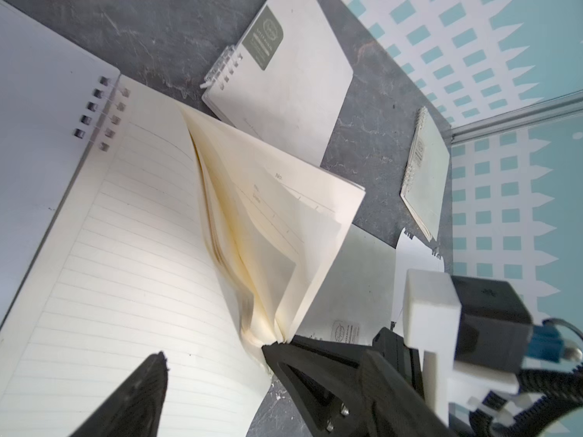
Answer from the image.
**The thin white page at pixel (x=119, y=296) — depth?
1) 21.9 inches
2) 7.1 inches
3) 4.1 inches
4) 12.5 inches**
2

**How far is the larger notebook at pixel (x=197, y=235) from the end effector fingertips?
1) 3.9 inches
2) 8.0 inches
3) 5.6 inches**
3

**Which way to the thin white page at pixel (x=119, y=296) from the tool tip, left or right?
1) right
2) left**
2

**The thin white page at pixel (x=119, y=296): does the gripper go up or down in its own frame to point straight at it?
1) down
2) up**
1

